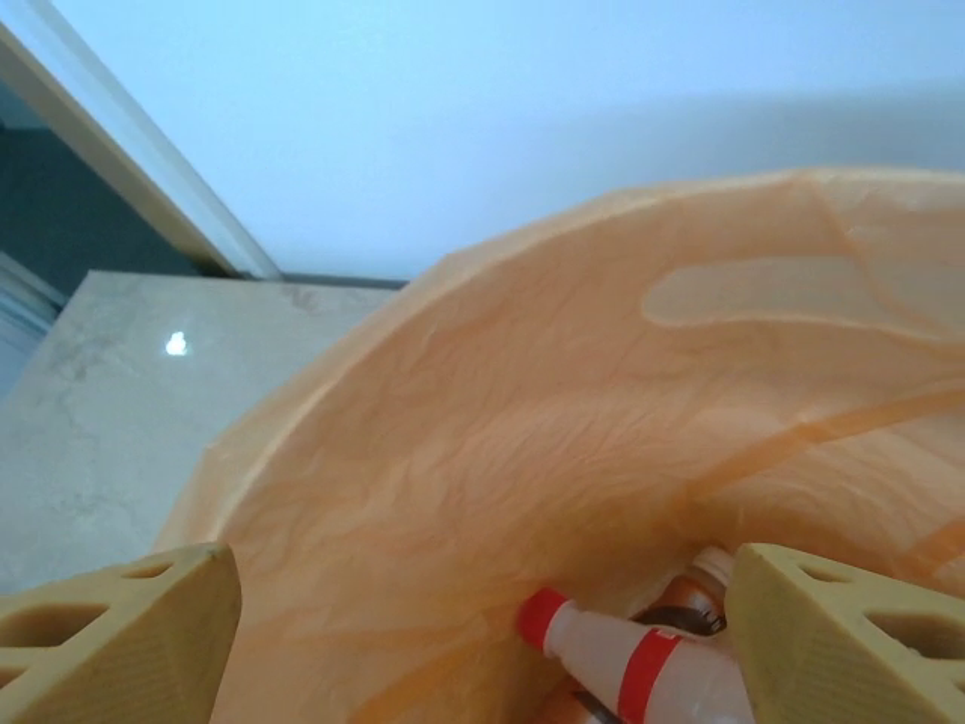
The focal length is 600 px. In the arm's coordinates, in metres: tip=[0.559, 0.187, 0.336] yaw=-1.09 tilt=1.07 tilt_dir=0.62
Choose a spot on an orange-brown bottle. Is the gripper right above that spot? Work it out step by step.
Orange-brown bottle: at (688, 607)
Spot straight below the gripper: (602, 689)
Gap right in the picture ≈ 0.046 m
Gap up in the picture ≈ 0.043 m
Picture right, in the arm's axes = (cos(yaw), sin(yaw)) = (cos(-1.09), sin(-1.09)) = (0.462, -0.887)
Picture up, in the arm's axes = (-sin(yaw), cos(yaw)) = (0.887, 0.462)
Move = gap right * picture right + gap up * picture up = 0.046 * (0.462, -0.887) + 0.043 * (0.887, 0.462) = (0.059, -0.021) m
New position = tip + move = (0.559, 0.187) + (0.059, -0.021) = (0.618, 0.166) m
Length of the move = sqrt(0.059^2 + (-0.021)^2) = 0.063 m
Lined up (within 0.02 m)? 0.063 >= 0.02, so no
